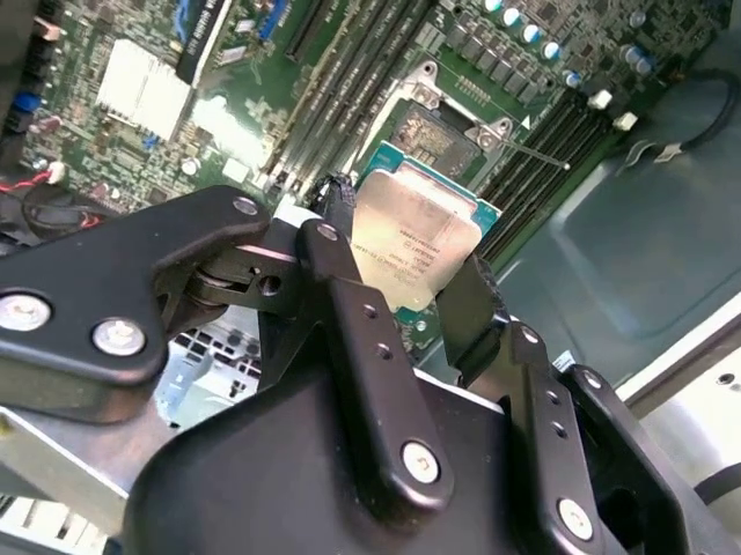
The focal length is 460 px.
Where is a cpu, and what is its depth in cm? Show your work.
Location: (419, 231)
Edges: (356, 203), (458, 267)
Apparent span = sqrt((458 - 356)**2 + (267 - 203)**2) = 120 px
Physical span ~ 4.2 cm
Distance = focal length * physical span / apparent span = 460 * 4.2 / 120 = 16.1 cm
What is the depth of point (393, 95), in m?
0.266
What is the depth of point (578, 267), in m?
0.254
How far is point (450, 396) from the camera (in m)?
0.091
